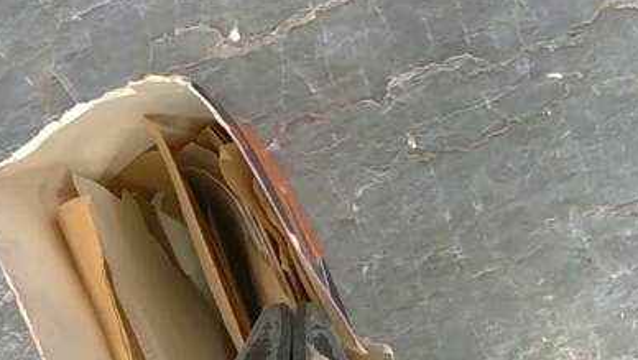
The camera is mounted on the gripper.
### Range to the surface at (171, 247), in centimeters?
20.3 cm

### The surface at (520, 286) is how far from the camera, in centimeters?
27.5 cm

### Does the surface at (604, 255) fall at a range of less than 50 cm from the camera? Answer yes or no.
Yes

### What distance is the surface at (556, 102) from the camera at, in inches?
10.8 in

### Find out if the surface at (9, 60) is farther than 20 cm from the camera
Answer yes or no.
Yes

